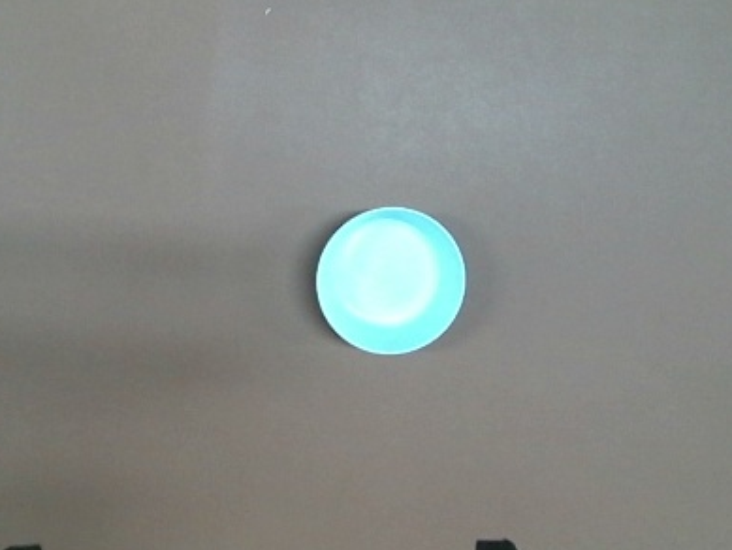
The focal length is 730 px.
<question>From the camera, how far is point column 95, row 535?</question>
<answer>64.5 cm</answer>
<question>From the camera, how far is point column 335, row 127?</question>
<answer>60.7 cm</answer>
<question>From the camera, how far is point column 362, row 407?</question>
<answer>64.7 cm</answer>
<question>From the camera, how far is point column 358, row 358?</question>
<answer>63.9 cm</answer>
<question>From the camera, how far is point column 87, row 279?</question>
<answer>61.0 cm</answer>
<question>From the camera, how far is point column 610, row 434?</question>
<answer>66.8 cm</answer>
<question>Next, the distance between point column 401, row 172 and point column 610, row 434.</question>
<answer>30.2 cm</answer>
